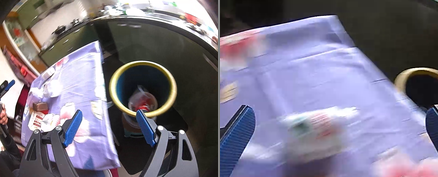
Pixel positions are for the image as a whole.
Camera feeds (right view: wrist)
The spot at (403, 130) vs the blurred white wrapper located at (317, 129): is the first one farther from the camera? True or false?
True.

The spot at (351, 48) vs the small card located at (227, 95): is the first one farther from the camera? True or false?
True.

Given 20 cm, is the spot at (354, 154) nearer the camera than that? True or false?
False.

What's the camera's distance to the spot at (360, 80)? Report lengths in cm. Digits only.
41.6

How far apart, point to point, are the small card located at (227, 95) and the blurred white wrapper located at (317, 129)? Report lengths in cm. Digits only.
18.3

